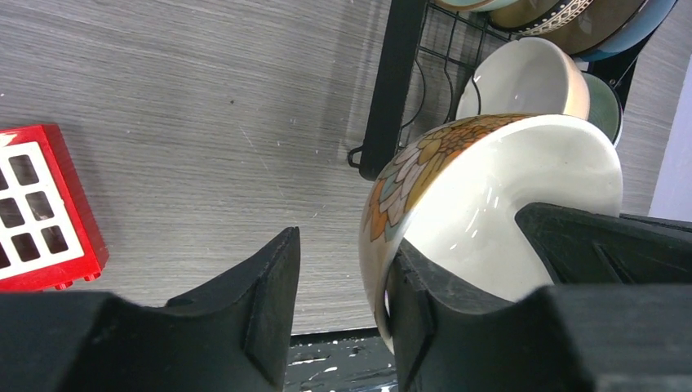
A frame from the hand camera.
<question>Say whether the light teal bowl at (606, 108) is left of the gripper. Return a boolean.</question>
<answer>false</answer>
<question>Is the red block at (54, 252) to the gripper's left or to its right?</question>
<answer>It's left for the red block at (54, 252).</answer>
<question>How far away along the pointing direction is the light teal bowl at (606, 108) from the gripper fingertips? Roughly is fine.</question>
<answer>Approx. 18 cm.</answer>
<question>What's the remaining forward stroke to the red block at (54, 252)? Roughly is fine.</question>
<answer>About 3 cm along the axis.</answer>
